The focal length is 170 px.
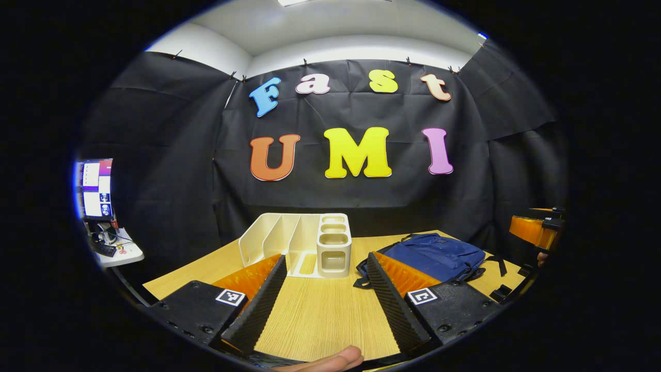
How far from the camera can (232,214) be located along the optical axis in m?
0.841

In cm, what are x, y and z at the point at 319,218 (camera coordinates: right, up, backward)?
(-3.6, -12.8, -60.1)

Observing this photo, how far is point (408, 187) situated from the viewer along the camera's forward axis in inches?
29.77

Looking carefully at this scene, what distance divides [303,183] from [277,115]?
49.5 centimetres

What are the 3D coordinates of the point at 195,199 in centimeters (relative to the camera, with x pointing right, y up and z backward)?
(-76.6, -7.2, -70.2)

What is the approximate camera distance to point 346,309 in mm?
274

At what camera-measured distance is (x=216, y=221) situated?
2.674ft

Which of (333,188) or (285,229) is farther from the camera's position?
(333,188)

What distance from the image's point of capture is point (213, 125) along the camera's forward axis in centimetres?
79.5

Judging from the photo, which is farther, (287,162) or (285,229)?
(287,162)

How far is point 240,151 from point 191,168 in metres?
0.330

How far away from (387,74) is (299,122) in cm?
70.0

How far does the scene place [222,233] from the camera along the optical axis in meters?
0.829

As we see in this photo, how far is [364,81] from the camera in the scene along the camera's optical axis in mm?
795

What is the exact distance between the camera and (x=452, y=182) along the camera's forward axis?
26.41 inches

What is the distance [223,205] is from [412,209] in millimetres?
1068

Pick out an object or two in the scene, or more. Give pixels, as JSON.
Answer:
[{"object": "light wooden table", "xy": [320, 315]}, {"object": "white plastic bookshelf", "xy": [297, 243]}]

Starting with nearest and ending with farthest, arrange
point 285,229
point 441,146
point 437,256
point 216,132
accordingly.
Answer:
1. point 437,256
2. point 285,229
3. point 441,146
4. point 216,132
